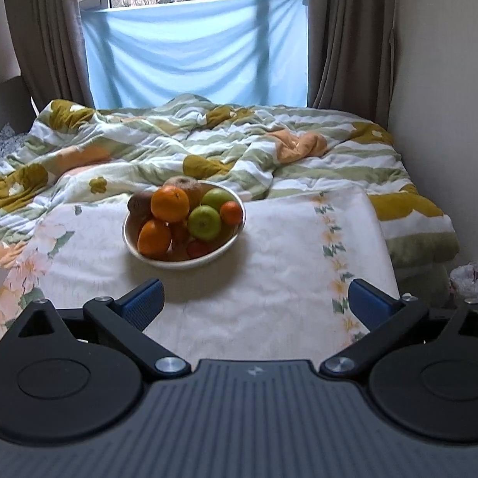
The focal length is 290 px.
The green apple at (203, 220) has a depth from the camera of 41 centimeters.
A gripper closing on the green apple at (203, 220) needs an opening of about 5 centimeters.
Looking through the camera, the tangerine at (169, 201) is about 39 centimeters away.
